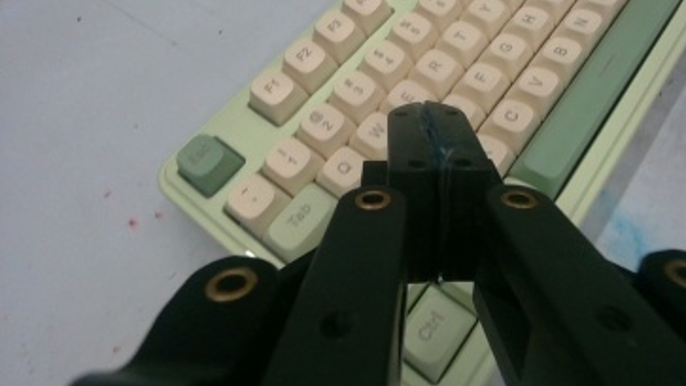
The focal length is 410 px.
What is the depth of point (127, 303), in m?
0.17
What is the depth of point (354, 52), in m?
0.18
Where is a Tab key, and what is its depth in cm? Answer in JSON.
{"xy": [301, 220], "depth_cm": 14.0}
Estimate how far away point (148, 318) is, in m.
0.16
